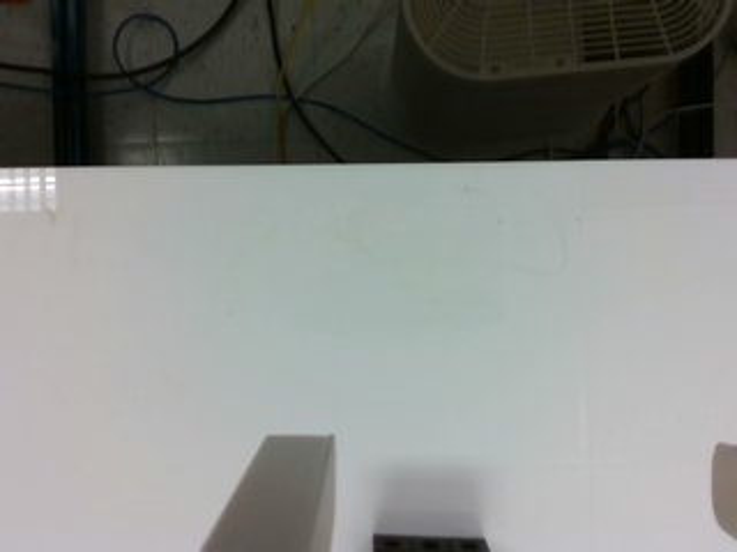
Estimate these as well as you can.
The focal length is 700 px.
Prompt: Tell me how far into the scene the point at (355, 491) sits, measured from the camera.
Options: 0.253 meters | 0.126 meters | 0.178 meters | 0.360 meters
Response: 0.360 meters

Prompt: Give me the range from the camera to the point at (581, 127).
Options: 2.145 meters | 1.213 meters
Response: 1.213 meters

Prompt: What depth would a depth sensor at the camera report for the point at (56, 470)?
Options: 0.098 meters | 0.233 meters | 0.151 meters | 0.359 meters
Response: 0.359 meters

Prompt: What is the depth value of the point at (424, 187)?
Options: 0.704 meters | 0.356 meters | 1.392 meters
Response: 0.356 meters

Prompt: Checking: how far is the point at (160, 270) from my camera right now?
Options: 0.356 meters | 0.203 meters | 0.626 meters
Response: 0.356 meters

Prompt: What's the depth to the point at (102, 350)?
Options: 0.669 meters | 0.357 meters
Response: 0.357 meters

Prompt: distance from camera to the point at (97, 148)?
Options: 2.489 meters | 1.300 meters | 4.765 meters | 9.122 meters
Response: 1.300 meters

